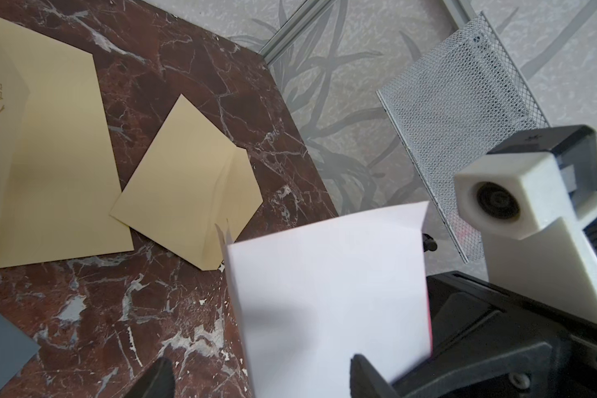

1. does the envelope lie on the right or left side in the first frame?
Left.
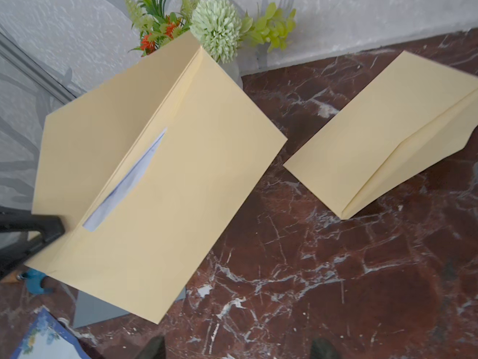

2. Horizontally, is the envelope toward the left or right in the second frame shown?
Right.
